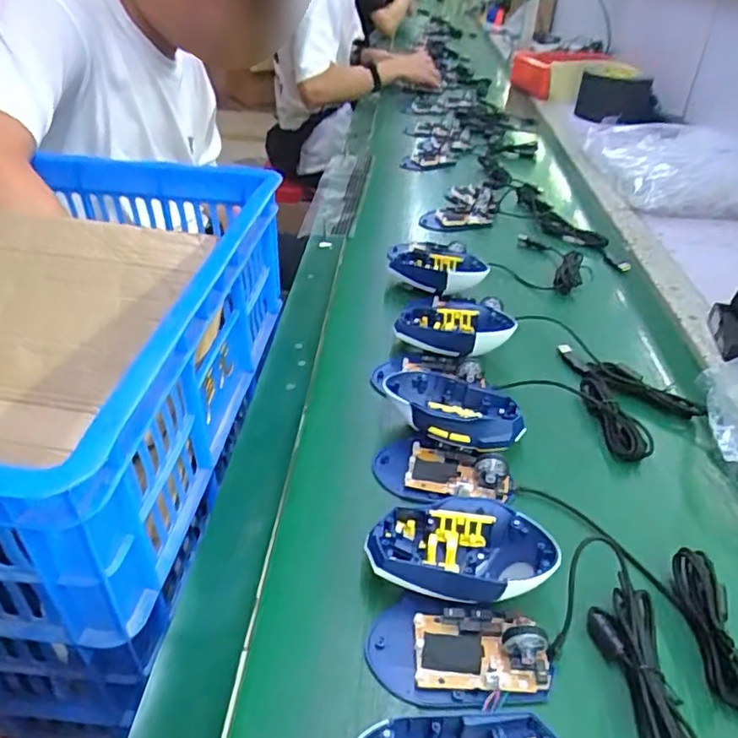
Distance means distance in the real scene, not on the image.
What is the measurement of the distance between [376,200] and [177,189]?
1.146 ft

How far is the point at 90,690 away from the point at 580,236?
76.5 cm

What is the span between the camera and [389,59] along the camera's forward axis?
1.50 m

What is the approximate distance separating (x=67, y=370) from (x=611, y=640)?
1.486 ft

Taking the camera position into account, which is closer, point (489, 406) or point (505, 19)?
point (489, 406)

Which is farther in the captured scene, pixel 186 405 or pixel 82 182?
pixel 82 182

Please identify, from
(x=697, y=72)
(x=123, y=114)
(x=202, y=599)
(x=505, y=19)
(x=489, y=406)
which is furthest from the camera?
(x=505, y=19)

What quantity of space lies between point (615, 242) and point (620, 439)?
438 millimetres

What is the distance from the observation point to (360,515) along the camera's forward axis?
0.46 metres

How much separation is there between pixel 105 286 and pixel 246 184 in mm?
200

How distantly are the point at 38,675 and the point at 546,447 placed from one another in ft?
1.40

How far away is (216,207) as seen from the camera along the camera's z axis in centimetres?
66.1

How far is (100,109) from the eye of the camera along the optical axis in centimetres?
79.6

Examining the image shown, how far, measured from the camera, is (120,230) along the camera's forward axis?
55.2cm

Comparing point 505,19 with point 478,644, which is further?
point 505,19

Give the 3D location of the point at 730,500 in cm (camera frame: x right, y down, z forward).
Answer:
(28.8, 10.4, 47.5)

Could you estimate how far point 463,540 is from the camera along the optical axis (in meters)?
0.42

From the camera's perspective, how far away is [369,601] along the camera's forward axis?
0.39m

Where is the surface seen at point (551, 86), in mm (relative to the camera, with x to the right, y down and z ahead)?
(474, -732, 1548)

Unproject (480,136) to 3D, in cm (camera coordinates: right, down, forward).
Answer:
(22.2, -46.2, 118.5)

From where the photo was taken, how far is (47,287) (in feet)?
1.73

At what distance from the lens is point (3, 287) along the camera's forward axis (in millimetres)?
523

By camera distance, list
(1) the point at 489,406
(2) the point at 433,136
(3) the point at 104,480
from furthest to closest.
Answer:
1. (2) the point at 433,136
2. (1) the point at 489,406
3. (3) the point at 104,480
